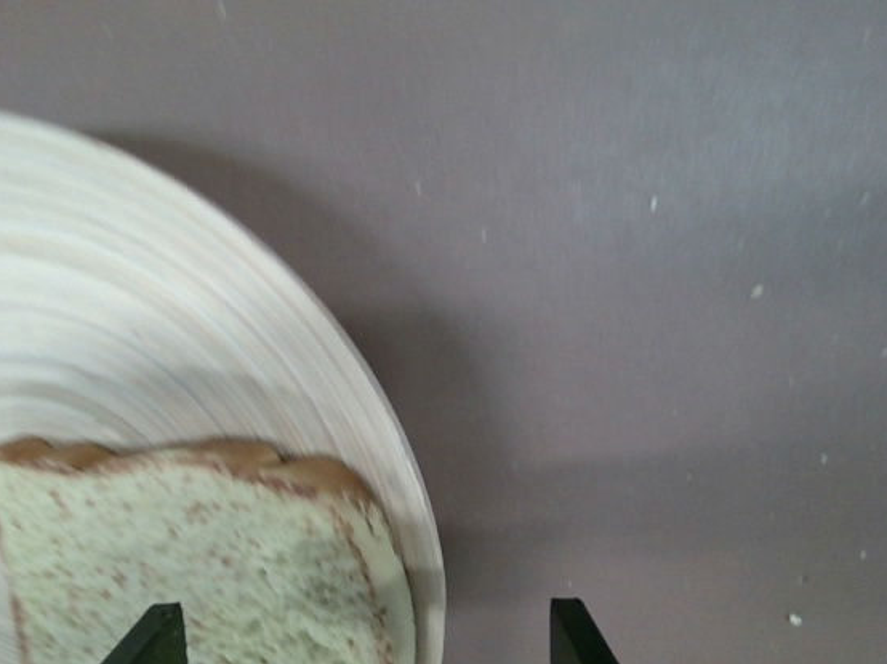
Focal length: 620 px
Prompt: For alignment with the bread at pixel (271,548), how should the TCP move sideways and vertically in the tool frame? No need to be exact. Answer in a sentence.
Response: It needs 0.03 meters left and 0.01 meters up.

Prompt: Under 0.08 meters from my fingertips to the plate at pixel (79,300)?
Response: No.

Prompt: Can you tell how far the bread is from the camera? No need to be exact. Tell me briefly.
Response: Looks like 0.19 meters.

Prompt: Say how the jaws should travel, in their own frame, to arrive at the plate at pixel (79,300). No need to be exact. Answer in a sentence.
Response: It's 0.09 meters left, 0.08 meters up and 0.04 meters forward in the gripper's frame.

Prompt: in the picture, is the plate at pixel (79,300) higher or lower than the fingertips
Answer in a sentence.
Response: In the picture, the plate at pixel (79,300) appears higher than the fingertips.

